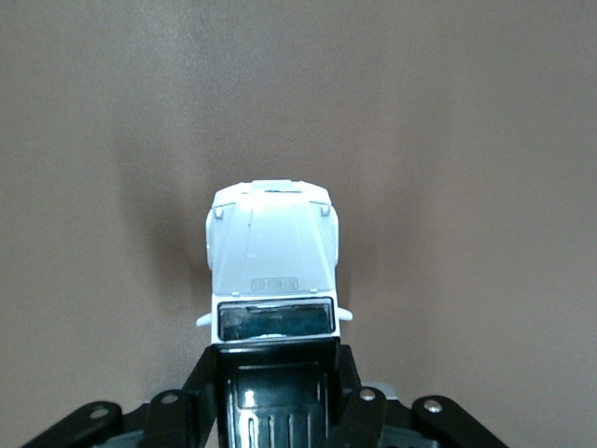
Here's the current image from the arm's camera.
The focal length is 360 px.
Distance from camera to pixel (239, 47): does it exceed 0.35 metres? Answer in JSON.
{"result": false}
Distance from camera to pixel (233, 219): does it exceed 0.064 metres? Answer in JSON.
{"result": true}
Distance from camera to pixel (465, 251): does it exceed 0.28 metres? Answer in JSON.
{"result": false}
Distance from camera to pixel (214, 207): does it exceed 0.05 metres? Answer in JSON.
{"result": true}
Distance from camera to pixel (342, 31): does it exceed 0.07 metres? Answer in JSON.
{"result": true}
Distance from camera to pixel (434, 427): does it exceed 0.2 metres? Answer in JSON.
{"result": false}
